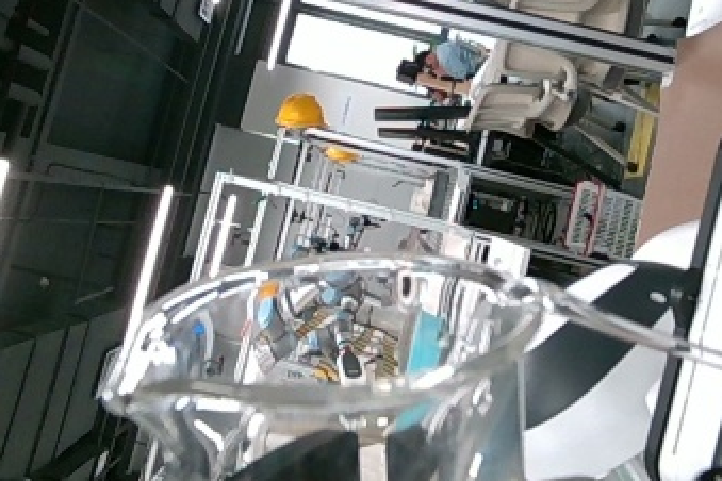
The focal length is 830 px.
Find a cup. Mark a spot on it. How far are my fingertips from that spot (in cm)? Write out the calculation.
Where the fingertips would meet: at (381, 426), depth: about 16.4 cm
Cup: at (329, 401), depth: about 9.7 cm
Ahead = object depth - fingertip depth = 9.7 - 16.4 = -6.7 cm
Right of the fingertips: about -0.2 cm
Down from the fingertips: about -2.7 cm
Straight-line distance = sqrt(ahead^2 + right^2 + down^2) = sqrt((-6.7)^2 + (-0.2)^2 + (-2.7)^2) = 7.2 cm
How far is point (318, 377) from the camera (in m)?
0.132
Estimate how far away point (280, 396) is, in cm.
9.6
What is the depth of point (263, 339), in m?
0.128
